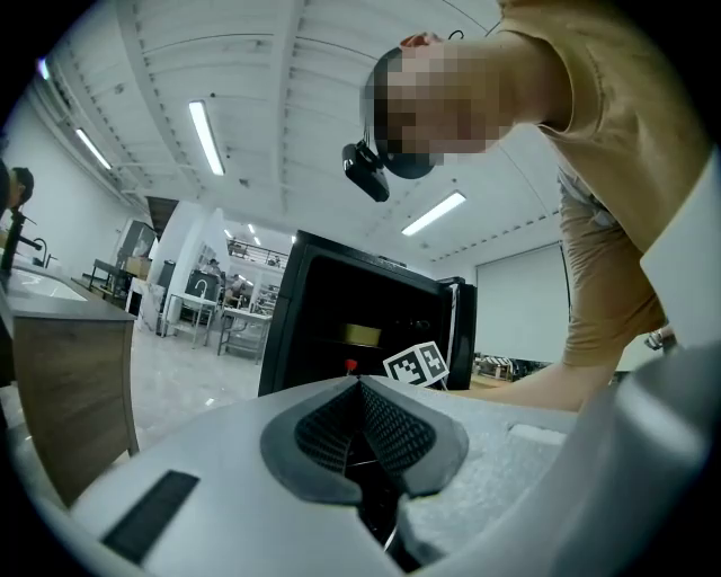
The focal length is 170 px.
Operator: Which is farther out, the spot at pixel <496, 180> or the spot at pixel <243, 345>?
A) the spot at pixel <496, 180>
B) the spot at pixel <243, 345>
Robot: B
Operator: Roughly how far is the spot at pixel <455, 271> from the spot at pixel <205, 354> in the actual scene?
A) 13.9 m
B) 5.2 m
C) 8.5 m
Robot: B
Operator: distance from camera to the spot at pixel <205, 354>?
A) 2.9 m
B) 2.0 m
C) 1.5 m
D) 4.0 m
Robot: B
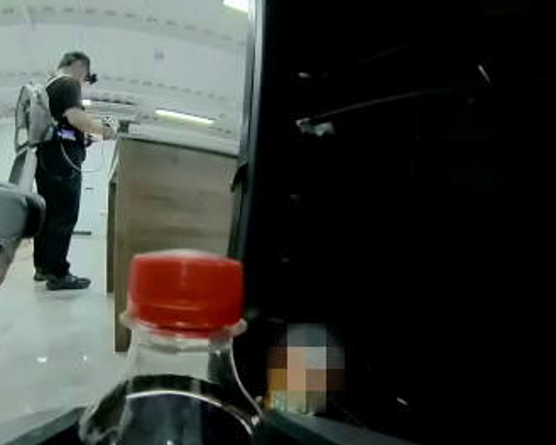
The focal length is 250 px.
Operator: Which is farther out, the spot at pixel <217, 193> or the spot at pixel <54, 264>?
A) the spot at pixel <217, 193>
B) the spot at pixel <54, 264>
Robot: B
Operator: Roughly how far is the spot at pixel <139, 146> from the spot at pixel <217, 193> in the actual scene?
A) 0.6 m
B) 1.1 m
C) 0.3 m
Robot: C
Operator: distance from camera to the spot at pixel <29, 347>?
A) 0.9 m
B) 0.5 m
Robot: B
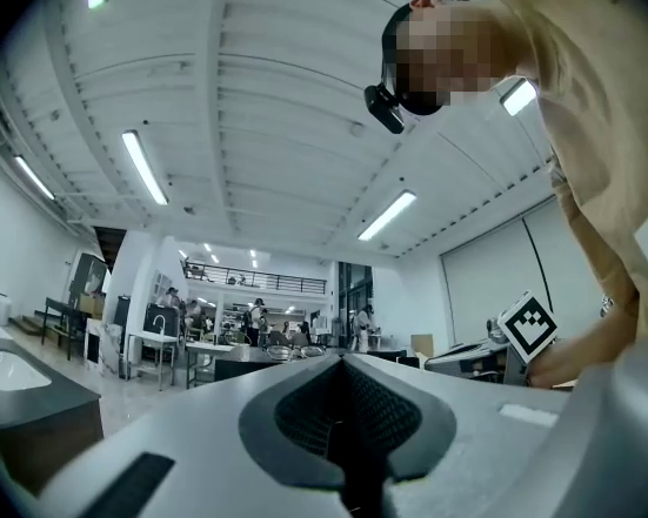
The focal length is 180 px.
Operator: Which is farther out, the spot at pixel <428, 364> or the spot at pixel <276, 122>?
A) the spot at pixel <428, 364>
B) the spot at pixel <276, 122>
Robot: B
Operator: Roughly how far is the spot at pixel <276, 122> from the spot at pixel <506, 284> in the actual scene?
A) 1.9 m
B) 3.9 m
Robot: B
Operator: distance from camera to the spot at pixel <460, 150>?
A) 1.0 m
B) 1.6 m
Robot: B
